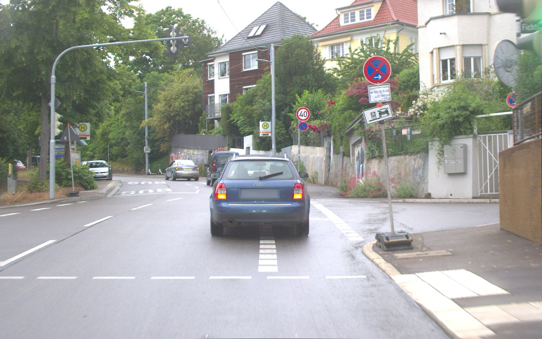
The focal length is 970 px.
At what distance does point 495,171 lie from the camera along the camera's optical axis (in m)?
30.2

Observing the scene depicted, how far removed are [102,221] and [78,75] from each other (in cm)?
2131

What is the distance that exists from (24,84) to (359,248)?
27.6 m

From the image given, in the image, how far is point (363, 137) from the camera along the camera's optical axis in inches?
1482

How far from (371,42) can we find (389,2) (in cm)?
752

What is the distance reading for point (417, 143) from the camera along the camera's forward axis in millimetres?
32576

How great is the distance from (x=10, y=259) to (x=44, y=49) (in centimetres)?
2523

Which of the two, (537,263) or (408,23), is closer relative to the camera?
(537,263)

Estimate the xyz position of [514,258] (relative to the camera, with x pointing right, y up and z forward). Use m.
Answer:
(3.13, -1.17, 12.35)

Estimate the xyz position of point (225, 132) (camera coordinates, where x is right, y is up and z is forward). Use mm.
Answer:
(-3377, 2596, 74330)

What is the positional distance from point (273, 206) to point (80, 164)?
32.1 meters

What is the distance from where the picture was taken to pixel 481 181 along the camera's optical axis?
2969 cm

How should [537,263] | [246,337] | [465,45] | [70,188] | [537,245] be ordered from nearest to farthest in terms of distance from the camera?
1. [246,337]
2. [537,263]
3. [537,245]
4. [70,188]
5. [465,45]

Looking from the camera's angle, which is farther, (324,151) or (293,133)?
(293,133)

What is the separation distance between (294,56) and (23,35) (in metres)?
26.3

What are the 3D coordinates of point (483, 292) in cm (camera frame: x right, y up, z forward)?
(215, -126, 972)

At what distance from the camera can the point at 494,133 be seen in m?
29.8

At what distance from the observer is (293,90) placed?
200 feet

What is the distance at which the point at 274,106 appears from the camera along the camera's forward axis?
198 feet

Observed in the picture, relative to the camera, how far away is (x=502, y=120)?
29880mm

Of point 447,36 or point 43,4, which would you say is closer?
point 43,4

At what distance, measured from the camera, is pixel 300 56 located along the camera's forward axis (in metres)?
60.1

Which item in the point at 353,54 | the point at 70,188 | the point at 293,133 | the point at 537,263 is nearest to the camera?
the point at 537,263
